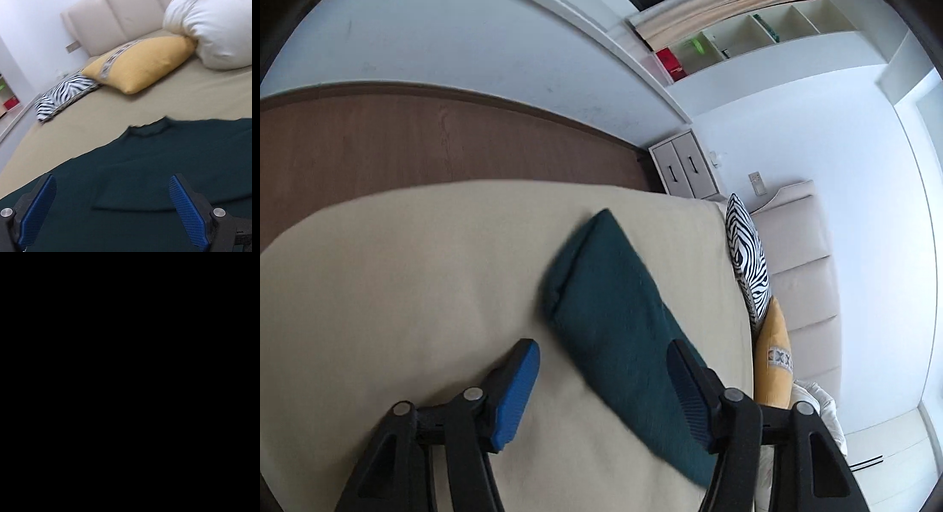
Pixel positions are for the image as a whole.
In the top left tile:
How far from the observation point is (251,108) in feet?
0.908

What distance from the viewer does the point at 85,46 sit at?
1683mm

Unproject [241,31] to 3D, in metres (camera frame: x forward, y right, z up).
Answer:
(0.313, 0.285, 0.228)

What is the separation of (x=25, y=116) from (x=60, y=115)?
1135 millimetres

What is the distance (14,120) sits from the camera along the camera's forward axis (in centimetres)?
139.6

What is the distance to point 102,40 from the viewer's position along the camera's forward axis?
1563 mm

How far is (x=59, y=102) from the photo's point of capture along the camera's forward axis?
706mm

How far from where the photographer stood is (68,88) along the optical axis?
729mm

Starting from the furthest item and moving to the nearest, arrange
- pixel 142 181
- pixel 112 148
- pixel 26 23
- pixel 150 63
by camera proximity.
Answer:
pixel 26 23, pixel 150 63, pixel 112 148, pixel 142 181

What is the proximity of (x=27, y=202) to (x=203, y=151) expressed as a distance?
0.253 meters

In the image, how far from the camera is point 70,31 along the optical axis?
1630mm

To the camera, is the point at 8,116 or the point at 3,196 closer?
the point at 3,196

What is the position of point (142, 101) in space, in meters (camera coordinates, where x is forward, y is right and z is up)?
(0.482, 0.046, 0.068)

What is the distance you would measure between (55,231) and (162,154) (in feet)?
0.750

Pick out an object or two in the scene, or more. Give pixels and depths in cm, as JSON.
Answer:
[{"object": "rolled white duvet", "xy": [245, 29], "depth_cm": 30.4}, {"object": "dark green knitted sweater", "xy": [145, 232], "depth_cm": 19.8}, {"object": "mustard-yellow cushion", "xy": [145, 66], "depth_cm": 50.5}, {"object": "beige bed sheet", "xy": [231, 94], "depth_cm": 33.6}, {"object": "zebra-striped pillow", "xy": [66, 92], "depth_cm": 72.1}]

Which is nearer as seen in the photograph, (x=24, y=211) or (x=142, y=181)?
(x=24, y=211)

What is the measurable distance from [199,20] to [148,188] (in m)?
0.419

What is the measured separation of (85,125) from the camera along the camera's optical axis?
0.511 m
